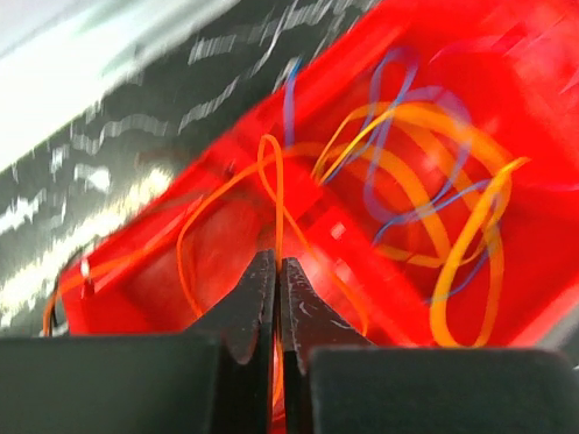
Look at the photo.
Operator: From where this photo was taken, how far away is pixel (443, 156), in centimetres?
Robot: 28 cm.
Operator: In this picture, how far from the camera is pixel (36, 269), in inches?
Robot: 10 in.
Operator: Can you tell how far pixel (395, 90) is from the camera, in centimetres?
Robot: 28 cm.
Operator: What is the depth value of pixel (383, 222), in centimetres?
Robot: 28 cm.
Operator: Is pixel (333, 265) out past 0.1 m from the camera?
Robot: Yep.
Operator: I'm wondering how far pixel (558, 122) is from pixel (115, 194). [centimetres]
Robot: 24 cm.
